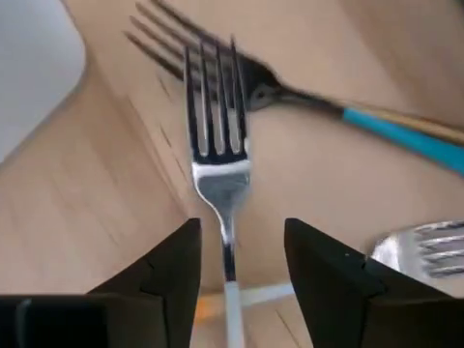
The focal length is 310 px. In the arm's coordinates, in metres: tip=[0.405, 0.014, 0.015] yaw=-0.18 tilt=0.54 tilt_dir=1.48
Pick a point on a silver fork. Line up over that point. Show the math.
Silver fork: pixel (220, 174)
Spot straight below the gripper: (246, 230)
Offset right in the image ≈ -0.010 m
Offset up in the image ≈ 0.023 m
Image right, in the arm's axes = (cos(yaw), sin(yaw)) = (cos(-0.18), sin(-0.18)) = (0.984, -0.179)
Image up, in the arm's axes = (-sin(yaw), cos(yaw)) = (0.179, 0.984)
Move = offset right × image right + offset up × image up = -0.010 × (0.984, -0.179) + 0.023 × (0.179, 0.984) = (-0.006, 0.024) m
Target = tip + move = (0.405, 0.014) + (-0.006, 0.024) = (0.399, 0.038) m
Distance to move = √((-0.006)² + 0.024²) = 0.025 m
Lined up before moving (within 0.02 m)? 0.025 ≥ 0.02, so no
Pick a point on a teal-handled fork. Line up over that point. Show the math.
Teal-handled fork: pixel (414, 130)
Spot straight below the gripper: (246, 230)
Offset right in the image ≈ 0.073 m
Offset up in the image ≈ 0.041 m
Image right, in the arm's axes = (cos(yaw), sin(yaw)) = (cos(-0.18), sin(-0.18)) = (0.984, -0.179)
Image up, in the arm's axes = (-sin(yaw), cos(yaw)) = (0.179, 0.984)
Move = offset right × image right + offset up × image up = 0.073 × (0.984, -0.179) + 0.041 × (0.179, 0.984) = (0.079, 0.027) m
Target = tip + move = (0.405, 0.014) + (0.079, 0.027) = (0.484, 0.041) m
Distance to move = √(0.079² + 0.027²) = 0.083 m
Lined up before moving (within 0.02 m)? 0.083 ≥ 0.02, so no
